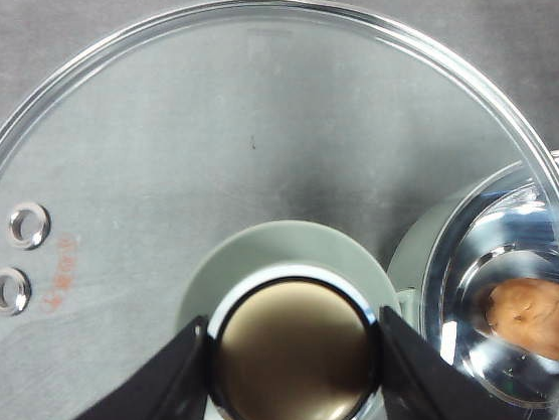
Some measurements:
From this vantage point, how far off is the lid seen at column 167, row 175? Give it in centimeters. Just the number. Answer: 46.9
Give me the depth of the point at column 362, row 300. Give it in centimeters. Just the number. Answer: 11.0
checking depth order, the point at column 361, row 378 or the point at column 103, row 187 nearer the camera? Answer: point at column 361, row 378
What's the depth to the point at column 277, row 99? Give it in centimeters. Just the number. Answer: 48.2
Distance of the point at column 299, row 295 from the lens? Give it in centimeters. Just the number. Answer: 11.0
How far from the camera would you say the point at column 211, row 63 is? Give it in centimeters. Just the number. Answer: 49.5
